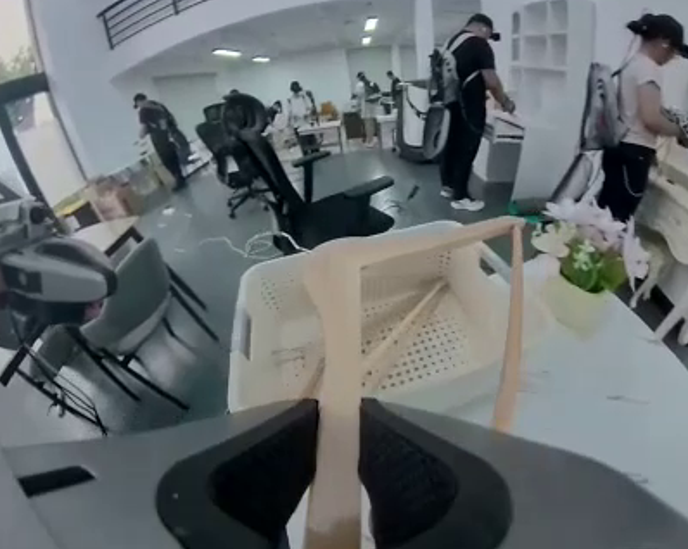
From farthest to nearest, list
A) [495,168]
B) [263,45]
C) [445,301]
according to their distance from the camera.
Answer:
[263,45]
[495,168]
[445,301]

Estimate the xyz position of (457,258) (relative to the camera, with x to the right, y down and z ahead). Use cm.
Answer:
(19.3, -2.8, 42.2)

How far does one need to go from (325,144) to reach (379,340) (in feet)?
14.635

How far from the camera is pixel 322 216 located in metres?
1.369

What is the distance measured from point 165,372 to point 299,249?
106.7cm

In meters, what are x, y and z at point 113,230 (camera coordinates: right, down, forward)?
(-1.191, -0.225, 1.071)

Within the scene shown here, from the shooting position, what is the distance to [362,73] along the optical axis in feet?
12.811

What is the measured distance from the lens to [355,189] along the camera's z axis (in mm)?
1086

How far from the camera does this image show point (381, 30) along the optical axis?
3343mm

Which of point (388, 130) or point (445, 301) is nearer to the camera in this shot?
point (445, 301)

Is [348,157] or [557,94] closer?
[557,94]

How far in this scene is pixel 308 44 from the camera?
355.1 centimetres

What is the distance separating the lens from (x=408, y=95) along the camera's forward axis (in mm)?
2877

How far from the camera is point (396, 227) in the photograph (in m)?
2.146

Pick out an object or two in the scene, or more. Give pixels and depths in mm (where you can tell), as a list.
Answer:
- wooden hanger [337,353]
- basket [246,353]: 297 mm

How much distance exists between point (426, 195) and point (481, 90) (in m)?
1.117

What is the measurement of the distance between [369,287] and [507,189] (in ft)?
9.064

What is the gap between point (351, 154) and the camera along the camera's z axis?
390.1cm
